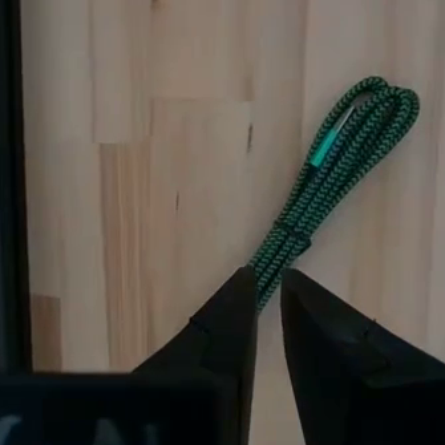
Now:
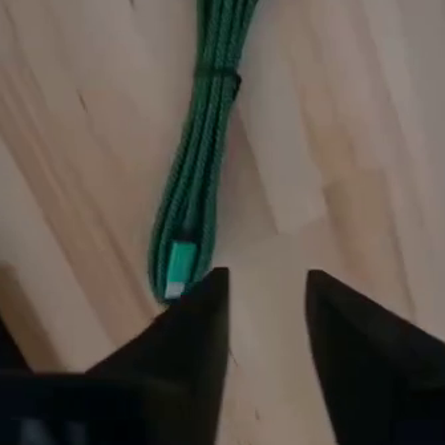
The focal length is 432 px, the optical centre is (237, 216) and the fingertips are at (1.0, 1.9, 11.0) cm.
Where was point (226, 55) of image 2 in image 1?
[306, 223]
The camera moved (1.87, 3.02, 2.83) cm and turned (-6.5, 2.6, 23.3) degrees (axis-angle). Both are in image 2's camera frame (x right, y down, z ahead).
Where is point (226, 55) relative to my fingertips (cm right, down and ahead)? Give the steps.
Match in image 1: (306, 223)
Lens distortion: small
Without the rotation = (306, 223) rotated by (6.5, -2.6, -23.3) degrees = (274, 151)
Shift in y = 151 - 55 = 96 px
Pixels from centre = 151 - 216 = -65 px
Depth = (focal length * move down - pixels from centre * move ahead) / shift = (432 * 3.02 - (-65) * 2.83) / 96 = (1304.64 - (-183.95)) / 96 = 1488.59 / 96 = 15.5 cm
Right of the camera = (x - centre x) * depth / focal length = (226 - 237) * 15.5 / 432 = -0.4 cm
Down from the camera = (y - centre y) * depth / focal length = (55 - 216) * 15.5 / 432 = -5.8 cm
Offset = (right, down, depth) - fingertips = (-0.4, -5.8, 15.5) - (1.0, 1.9, 11.0) = (-1.4, -7.7, 4.5) cm
Between the fingers? no
